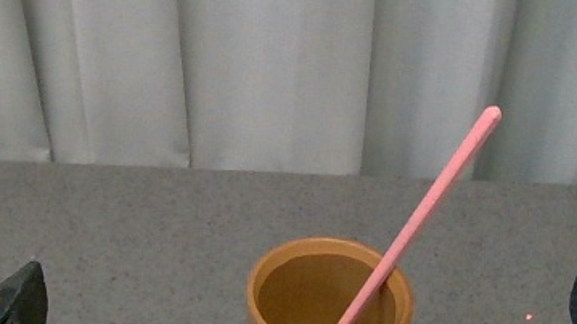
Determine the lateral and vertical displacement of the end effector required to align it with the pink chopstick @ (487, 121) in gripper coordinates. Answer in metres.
The alignment correction needed for the pink chopstick @ (487, 121) in gripper coordinates is 0.106 metres to the right and 0.074 metres down.
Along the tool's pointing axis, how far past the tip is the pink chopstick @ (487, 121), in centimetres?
Close to 18.7 centimetres.
